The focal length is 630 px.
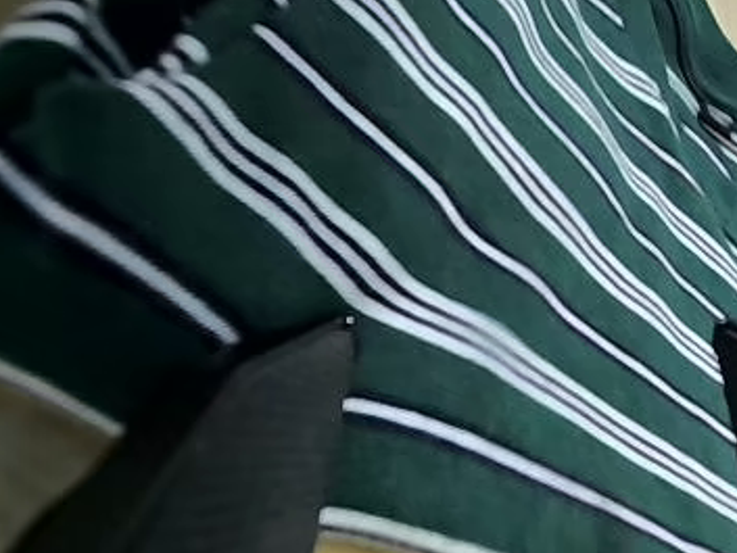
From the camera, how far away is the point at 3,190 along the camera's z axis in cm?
9.4

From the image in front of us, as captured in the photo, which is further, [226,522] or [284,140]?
[284,140]

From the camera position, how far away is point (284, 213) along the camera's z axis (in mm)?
110

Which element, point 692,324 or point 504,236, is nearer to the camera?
point 504,236

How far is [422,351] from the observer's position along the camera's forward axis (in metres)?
0.12

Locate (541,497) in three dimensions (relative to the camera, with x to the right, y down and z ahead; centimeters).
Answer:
(3.5, 4.5, 12.4)

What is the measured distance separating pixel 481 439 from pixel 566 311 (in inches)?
1.61

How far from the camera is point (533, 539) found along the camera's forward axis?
0.12 meters

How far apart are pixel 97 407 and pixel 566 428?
0.09 meters

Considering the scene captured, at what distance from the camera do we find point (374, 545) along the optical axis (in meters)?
0.11

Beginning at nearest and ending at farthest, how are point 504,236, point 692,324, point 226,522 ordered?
point 226,522 → point 504,236 → point 692,324

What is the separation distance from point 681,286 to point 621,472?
0.236 feet

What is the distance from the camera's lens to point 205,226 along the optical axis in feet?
0.34

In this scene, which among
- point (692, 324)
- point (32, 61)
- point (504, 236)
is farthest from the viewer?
point (692, 324)

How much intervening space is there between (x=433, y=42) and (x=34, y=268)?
86mm

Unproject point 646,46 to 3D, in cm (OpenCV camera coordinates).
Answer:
(10.1, -8.4, 22.1)

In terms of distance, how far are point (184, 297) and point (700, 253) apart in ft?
0.56

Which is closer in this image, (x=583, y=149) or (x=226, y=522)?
(x=226, y=522)

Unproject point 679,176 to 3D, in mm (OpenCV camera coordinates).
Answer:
(107, -35, 206)

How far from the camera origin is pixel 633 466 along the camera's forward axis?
140 millimetres

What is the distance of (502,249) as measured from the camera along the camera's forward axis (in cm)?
13.2

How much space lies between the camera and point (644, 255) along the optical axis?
0.17m
